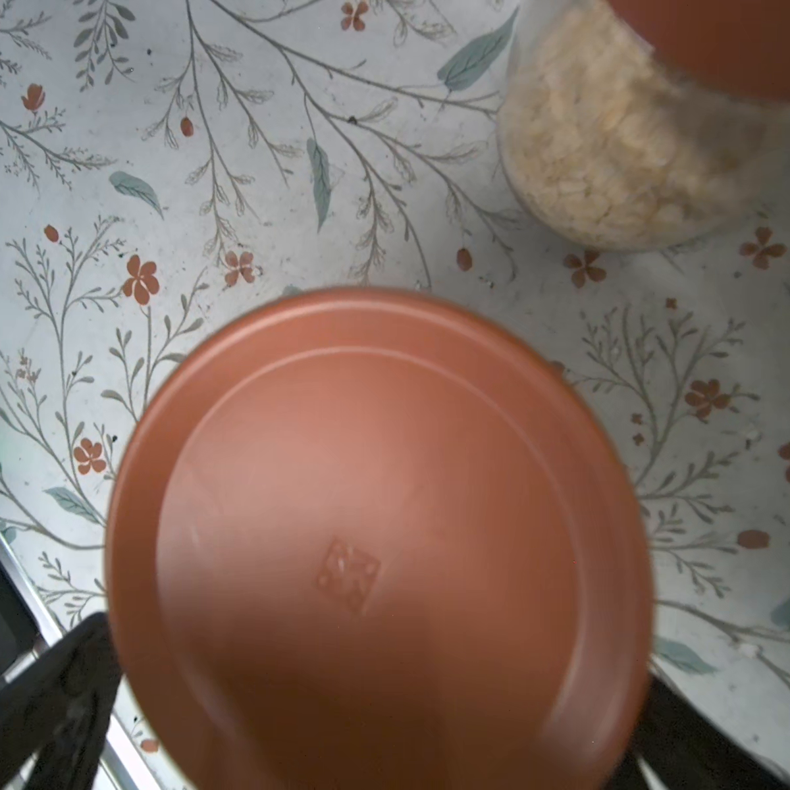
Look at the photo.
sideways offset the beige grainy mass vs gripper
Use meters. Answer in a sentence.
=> It comes to 0.074 m right.
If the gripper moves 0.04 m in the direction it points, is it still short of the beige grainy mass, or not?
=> yep
